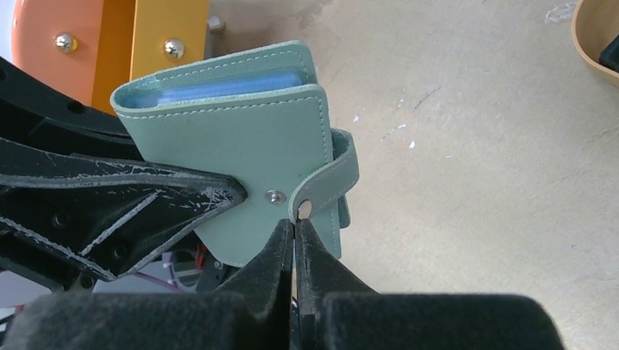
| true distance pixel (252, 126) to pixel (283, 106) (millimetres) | 15 |
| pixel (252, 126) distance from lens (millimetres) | 135 |
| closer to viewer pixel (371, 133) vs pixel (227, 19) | pixel (371, 133) |
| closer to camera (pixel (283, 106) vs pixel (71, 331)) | pixel (71, 331) |
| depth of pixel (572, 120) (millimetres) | 285 |
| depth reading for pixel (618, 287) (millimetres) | 264 |
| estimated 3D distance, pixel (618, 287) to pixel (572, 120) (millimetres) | 122 |
